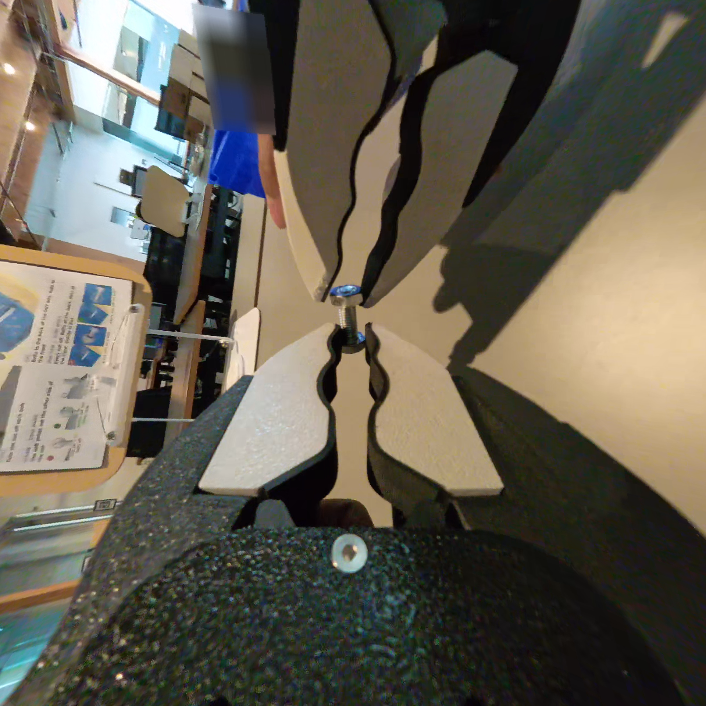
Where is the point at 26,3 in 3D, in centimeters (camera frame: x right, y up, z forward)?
(-496.1, 531.3, 450.3)

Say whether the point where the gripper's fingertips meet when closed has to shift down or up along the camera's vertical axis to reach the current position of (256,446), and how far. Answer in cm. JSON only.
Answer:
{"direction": "down", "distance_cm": 3.3}

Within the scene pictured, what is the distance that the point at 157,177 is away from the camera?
166.1 centimetres

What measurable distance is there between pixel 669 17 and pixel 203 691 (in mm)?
233

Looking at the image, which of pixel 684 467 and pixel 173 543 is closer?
pixel 173 543

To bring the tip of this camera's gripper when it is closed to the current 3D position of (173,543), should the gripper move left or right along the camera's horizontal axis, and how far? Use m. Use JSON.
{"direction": "left", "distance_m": 0.033}

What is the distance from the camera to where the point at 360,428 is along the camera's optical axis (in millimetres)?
229

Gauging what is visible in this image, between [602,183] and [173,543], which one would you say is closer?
[173,543]

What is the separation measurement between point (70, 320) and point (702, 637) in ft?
2.088

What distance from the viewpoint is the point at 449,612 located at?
4.4cm

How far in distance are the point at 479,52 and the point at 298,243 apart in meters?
0.077

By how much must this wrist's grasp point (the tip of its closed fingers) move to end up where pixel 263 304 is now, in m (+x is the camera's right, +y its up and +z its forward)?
(-0.141, 0.067, 0.322)

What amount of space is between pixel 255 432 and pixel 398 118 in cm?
28.0

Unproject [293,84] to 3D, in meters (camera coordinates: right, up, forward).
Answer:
(-0.016, 0.072, 0.080)

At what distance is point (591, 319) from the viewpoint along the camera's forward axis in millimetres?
120

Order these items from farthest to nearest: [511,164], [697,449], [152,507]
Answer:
[511,164] → [697,449] → [152,507]

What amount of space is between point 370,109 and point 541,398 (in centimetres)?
12.8

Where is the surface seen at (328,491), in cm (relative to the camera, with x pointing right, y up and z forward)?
(-0.6, -3.6, 7.7)

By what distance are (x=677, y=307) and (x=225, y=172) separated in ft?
1.477

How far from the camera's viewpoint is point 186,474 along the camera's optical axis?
66mm

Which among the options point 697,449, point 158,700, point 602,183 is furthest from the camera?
point 602,183

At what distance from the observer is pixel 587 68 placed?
0.441 ft

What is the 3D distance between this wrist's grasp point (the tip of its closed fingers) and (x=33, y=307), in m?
0.534

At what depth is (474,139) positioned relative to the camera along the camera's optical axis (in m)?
0.099

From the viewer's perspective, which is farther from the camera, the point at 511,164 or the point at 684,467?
the point at 511,164

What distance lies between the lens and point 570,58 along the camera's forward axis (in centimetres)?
14.1

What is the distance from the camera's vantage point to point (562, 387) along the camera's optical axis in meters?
0.125
